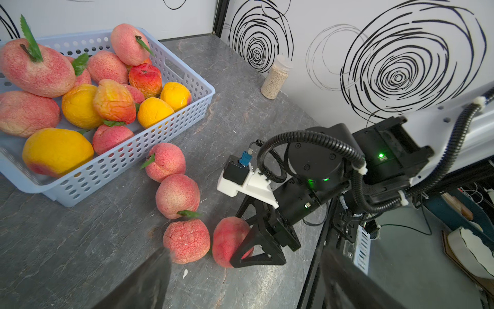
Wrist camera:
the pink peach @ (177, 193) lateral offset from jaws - left 0.103 m
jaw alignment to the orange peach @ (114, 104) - left 0.212 m; up 0.031 m
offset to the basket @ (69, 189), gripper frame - left 0.237 m; down 0.055 m; forward 0.127 m
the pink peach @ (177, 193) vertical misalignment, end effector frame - down 0.080 m
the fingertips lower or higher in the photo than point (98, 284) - higher
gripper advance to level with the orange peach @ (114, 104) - 0.222 m
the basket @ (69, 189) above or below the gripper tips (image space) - above
